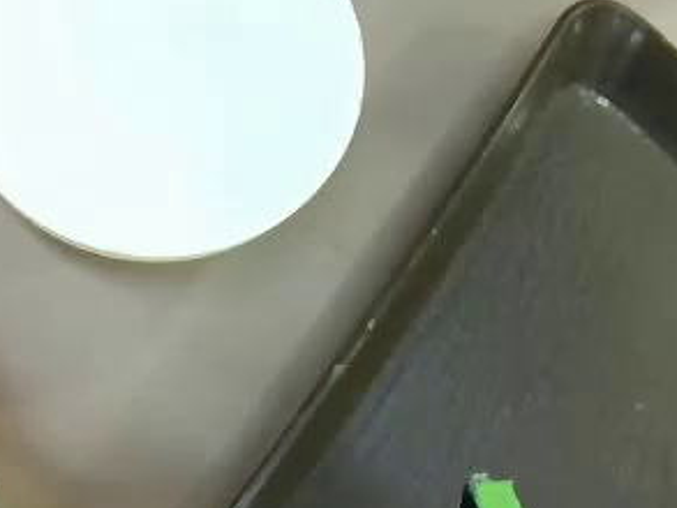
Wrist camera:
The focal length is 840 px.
| pixel (627, 280) distance from lens | 29.4 centimeters |
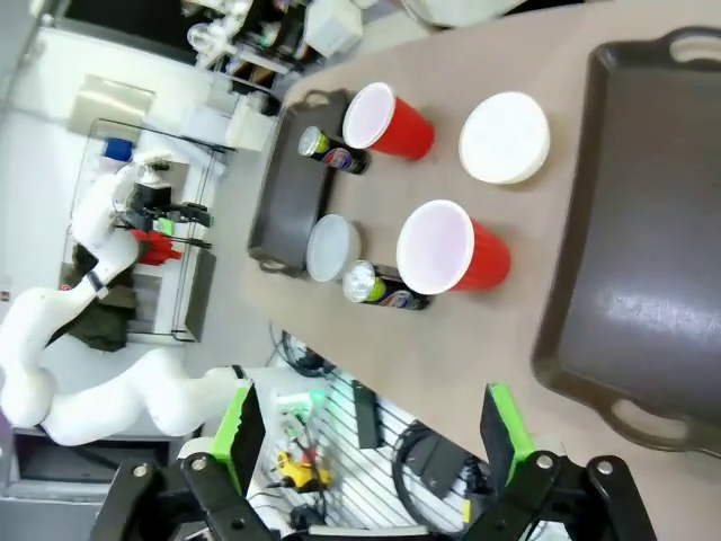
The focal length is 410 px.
| pixel (168, 282) distance from lens | 403.4 centimeters |
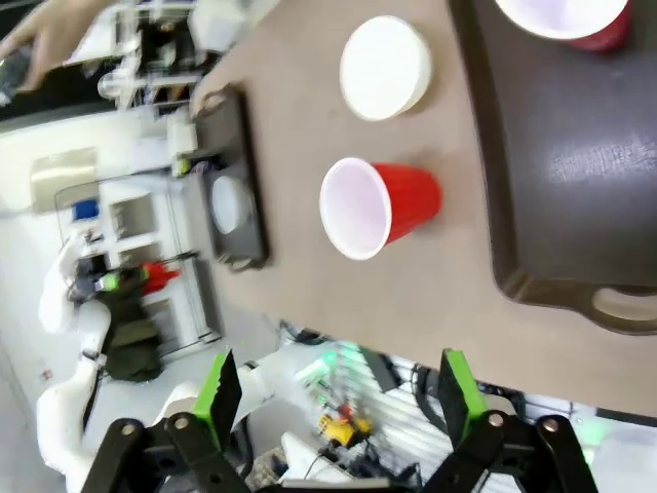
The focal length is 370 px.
| pixel (348, 432) distance from lens | 83.3 centimeters |
